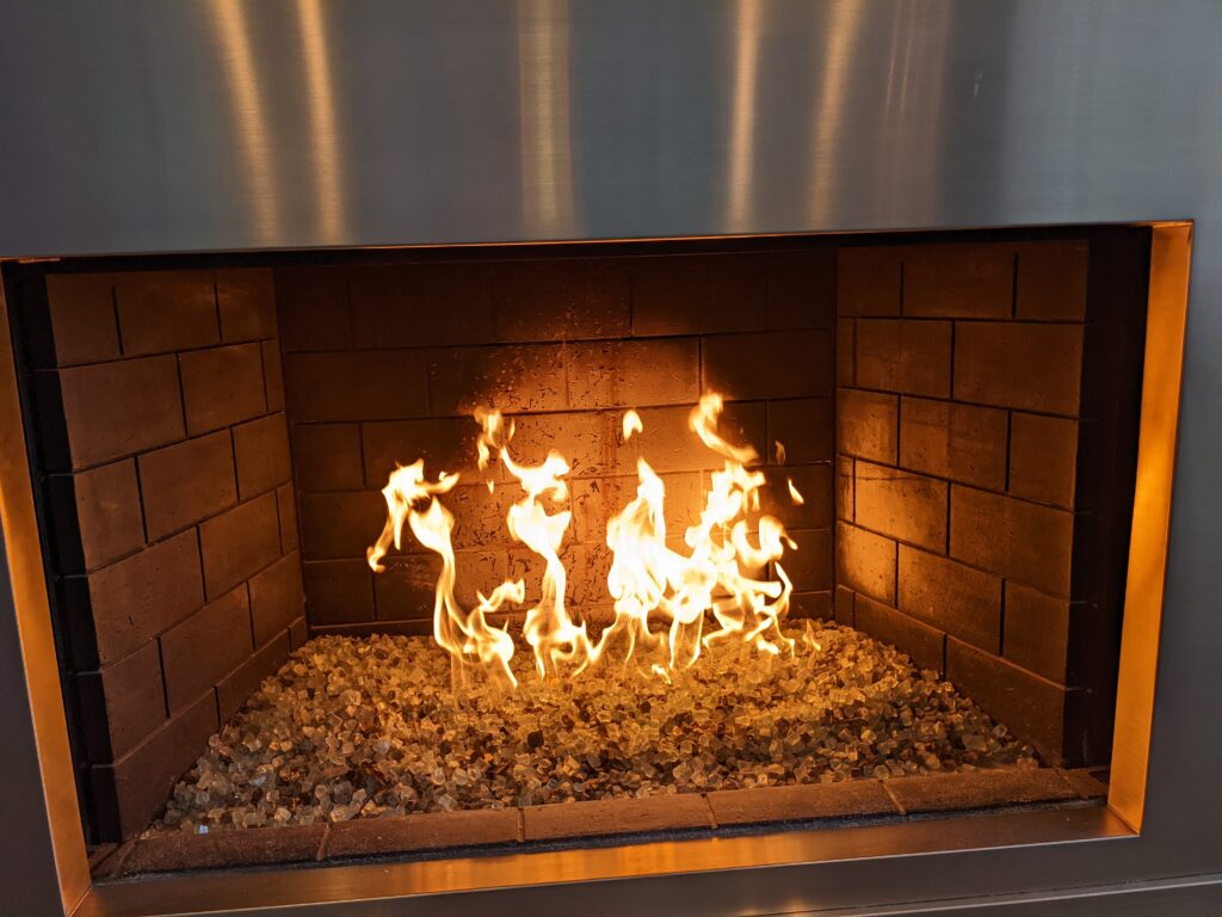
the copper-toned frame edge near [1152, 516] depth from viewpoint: 134 centimetres
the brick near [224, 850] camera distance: 136 centimetres
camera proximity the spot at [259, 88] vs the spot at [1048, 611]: The spot at [259, 88]
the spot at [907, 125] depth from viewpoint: 125 centimetres
